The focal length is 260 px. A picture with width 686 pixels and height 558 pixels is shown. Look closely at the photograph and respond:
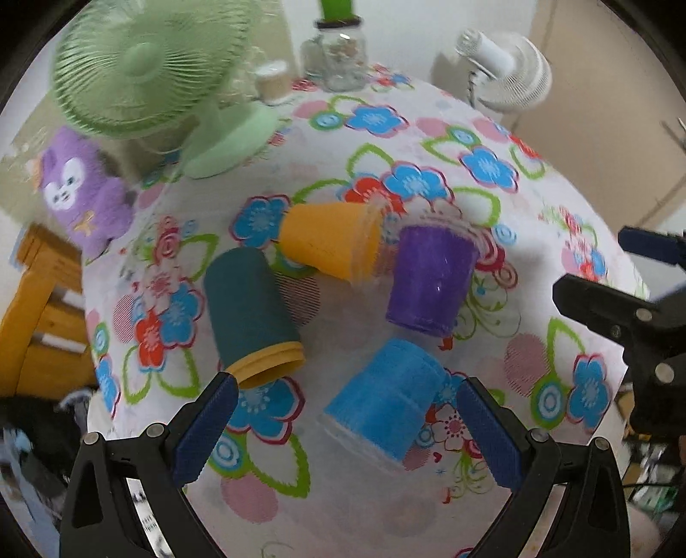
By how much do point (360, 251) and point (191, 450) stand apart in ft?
0.49

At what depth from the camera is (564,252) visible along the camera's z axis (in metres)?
0.23

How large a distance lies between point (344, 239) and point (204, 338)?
6.74 inches

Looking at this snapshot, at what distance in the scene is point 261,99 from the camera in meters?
0.35

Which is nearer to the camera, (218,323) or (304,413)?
(218,323)

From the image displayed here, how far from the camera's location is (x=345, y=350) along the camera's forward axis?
0.22 m

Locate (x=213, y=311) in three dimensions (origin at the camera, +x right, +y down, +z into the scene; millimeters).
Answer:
(-104, 10, 189)

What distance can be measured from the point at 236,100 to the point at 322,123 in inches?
7.98

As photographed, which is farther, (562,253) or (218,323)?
(562,253)

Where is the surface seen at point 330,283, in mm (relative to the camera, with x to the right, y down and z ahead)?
(-14, -14, 240)

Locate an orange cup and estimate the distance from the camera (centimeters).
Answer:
[330,241], 18.6 centimeters

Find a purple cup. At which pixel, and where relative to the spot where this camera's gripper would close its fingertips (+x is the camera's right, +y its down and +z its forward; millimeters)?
(429, 283), offset (57, -45, 43)

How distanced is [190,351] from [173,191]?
0.823 feet

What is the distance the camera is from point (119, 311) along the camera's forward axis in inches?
10.09

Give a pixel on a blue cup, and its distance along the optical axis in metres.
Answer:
(385, 407), 0.147 metres

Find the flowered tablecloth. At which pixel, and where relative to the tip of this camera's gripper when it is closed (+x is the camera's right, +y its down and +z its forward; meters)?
[385, 142], offset (0.051, -0.236, 0.163)

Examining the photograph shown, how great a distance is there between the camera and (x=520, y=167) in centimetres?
27.0

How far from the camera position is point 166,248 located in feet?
0.90

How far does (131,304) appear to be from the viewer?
25.7cm

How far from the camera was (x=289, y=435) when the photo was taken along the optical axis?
202 mm
